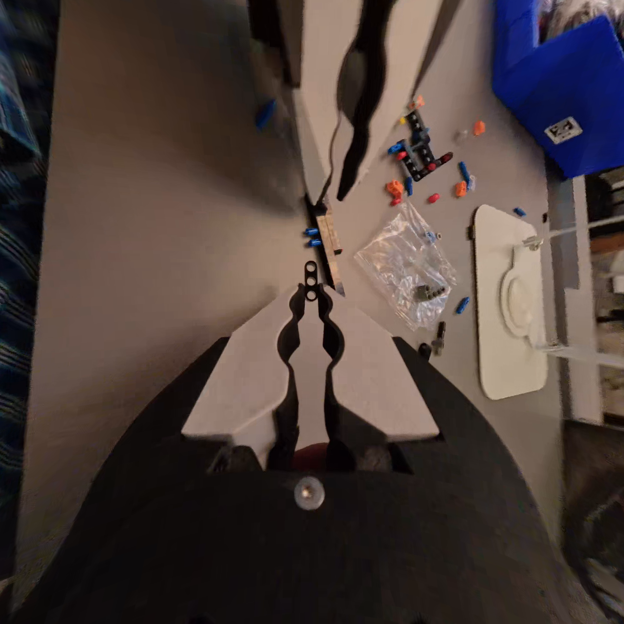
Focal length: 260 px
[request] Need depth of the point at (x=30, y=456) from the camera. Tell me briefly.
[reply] Roughly 11.2 cm.
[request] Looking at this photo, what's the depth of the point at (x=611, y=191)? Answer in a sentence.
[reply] It's 151.6 cm away.
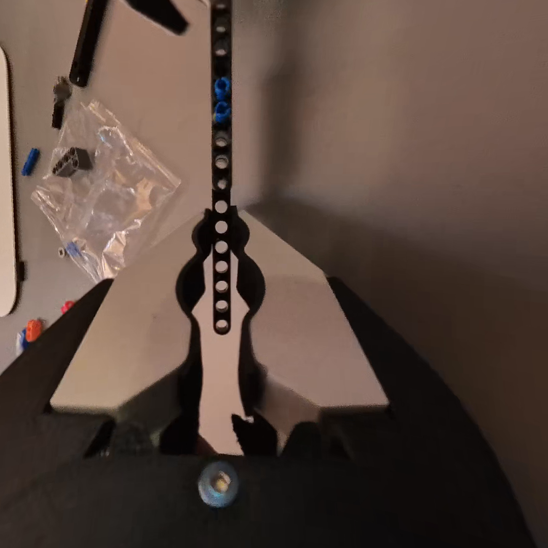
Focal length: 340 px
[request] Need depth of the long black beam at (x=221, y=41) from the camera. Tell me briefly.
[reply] Roughly 11.5 cm.
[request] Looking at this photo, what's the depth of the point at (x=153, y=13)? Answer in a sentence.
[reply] It's 11.6 cm away.
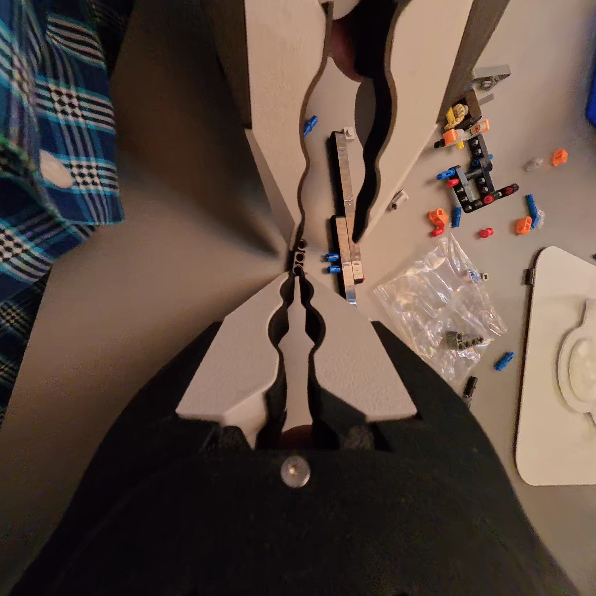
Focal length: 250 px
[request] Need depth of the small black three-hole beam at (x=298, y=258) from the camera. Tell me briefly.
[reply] Roughly 15.9 cm.
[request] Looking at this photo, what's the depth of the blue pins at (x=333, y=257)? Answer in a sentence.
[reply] It's 16.3 cm away.
